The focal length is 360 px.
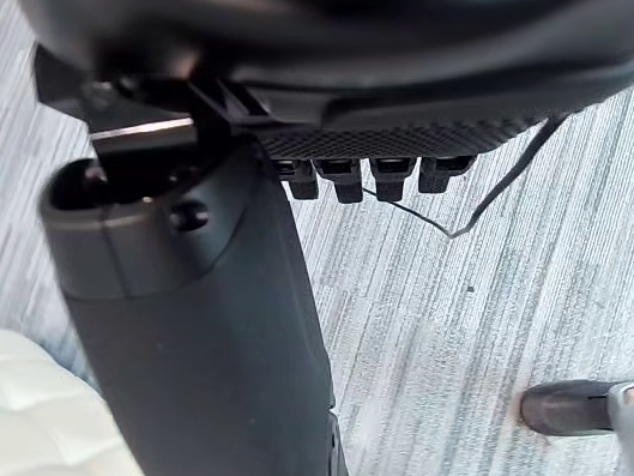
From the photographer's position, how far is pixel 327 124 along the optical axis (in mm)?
61

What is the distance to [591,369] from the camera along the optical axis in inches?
18.34

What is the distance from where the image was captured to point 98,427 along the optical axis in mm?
678

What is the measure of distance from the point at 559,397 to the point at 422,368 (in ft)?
0.64

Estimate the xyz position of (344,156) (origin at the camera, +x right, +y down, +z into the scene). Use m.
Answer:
(0.006, -0.018, 0.081)

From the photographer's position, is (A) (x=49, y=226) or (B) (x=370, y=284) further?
(B) (x=370, y=284)

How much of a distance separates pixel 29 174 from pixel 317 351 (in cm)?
159.0

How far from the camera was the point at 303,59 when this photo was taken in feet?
0.15

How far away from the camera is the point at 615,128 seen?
51.9cm

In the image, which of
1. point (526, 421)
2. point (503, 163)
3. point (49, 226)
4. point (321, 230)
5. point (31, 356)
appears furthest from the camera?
point (31, 356)

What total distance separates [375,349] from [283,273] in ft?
1.89

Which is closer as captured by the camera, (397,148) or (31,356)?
(397,148)

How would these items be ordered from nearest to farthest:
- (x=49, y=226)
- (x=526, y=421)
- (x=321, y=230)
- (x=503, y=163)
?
(x=49, y=226) → (x=526, y=421) → (x=503, y=163) → (x=321, y=230)

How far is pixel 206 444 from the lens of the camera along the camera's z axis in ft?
0.22

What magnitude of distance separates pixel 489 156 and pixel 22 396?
0.94 metres

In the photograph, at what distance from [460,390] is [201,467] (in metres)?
0.56

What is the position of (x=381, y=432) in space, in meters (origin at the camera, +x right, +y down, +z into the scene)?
(0.105, 0.315, 0.571)

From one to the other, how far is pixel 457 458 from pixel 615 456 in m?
0.21

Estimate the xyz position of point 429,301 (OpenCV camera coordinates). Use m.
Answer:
(0.188, 0.107, 0.585)

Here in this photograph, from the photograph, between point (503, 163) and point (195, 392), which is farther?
point (503, 163)

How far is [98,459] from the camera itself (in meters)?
0.59

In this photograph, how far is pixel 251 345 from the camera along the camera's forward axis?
0.211 feet

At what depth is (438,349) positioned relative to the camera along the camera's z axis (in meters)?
0.56
